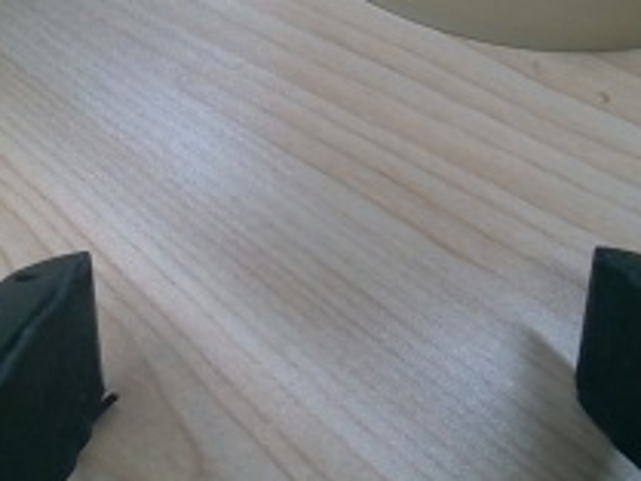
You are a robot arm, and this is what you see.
**Estimate the real-world distance between pixel (311, 166) and pixel (636, 421).**
6.9 cm

**Could you figure out which of pixel (538, 415) and pixel (191, 62) is farther away?**
pixel (191, 62)

**please estimate depth for pixel (636, 421)**
8.0 cm

**Pixel (292, 160) is how far from the camera?**
12.5 cm

**Range to pixel (311, 166)?**
12.5 cm

**Judging from the image, how far is pixel (191, 62) from pixel (427, 90)?**
4.8 cm

**How far back from the lens is pixel (538, 209)?**
12.2 cm

